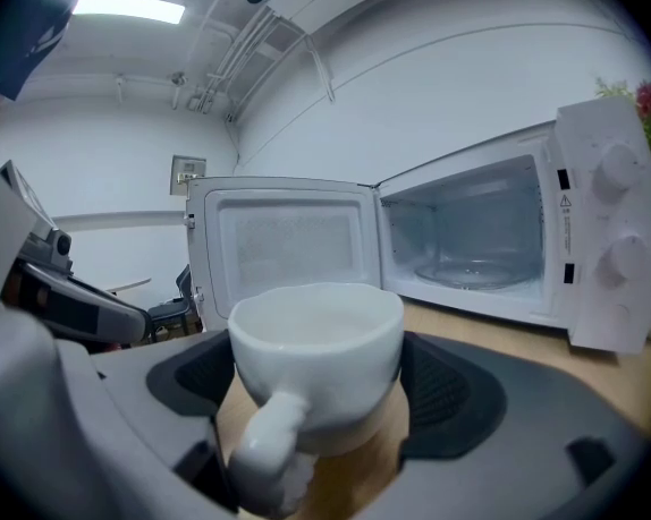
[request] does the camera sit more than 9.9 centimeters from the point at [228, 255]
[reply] yep
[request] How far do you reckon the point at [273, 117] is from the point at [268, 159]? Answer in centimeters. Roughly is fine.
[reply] Approximately 53 centimeters.
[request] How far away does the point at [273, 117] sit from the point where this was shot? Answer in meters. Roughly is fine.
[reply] Around 1.58 meters.
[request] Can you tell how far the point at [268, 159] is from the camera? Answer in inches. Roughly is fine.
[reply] 68 inches or so.
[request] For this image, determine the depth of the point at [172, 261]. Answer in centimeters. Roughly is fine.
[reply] Roughly 173 centimeters from the viewpoint.
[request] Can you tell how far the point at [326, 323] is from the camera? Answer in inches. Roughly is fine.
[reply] I'd say 4 inches.
